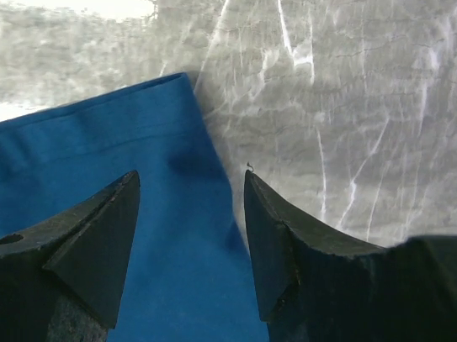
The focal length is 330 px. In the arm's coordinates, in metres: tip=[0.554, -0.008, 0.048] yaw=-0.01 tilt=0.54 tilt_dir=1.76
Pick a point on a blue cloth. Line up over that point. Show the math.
Blue cloth: pixel (28, 167)
Going straight down, the gripper lands at: (199, 154)
Gap right in the image ≈ -0.098 m
Gap up in the image ≈ -0.011 m
Image right, in the arm's axes = (cos(yaw), sin(yaw)) = (cos(-0.01), sin(-0.01)) = (1.000, -0.010)
Image up, in the arm's axes = (-sin(yaw), cos(yaw)) = (0.010, 1.000)
Move = gap right × image right + gap up × image up = -0.098 × (1.000, -0.010) + (-0.011) × (0.010, 1.000) = (-0.098, -0.010) m
Goal = tip + move = (0.554, -0.008) + (-0.098, -0.010) = (0.456, -0.018) m
Length of the move = √((-0.098)² + (-0.010)²) = 0.099 m
Lined up to begin with (within 0.02 m)? 0.099 ≥ 0.02, so no
